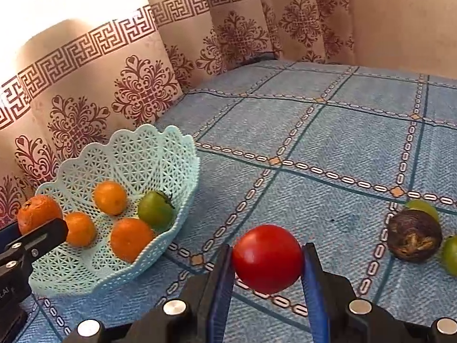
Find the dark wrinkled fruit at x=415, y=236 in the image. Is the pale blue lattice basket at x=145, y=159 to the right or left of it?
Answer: Left
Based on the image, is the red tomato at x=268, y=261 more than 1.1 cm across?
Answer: Yes
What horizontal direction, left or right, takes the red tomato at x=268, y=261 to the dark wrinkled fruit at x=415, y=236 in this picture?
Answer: Right
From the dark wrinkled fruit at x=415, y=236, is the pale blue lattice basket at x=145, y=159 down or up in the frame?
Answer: Up
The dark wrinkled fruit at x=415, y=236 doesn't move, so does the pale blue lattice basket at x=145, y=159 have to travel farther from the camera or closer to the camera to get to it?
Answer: Closer
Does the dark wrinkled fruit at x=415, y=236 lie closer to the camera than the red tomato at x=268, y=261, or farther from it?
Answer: Farther
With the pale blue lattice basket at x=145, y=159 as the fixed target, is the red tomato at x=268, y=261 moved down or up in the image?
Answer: Up
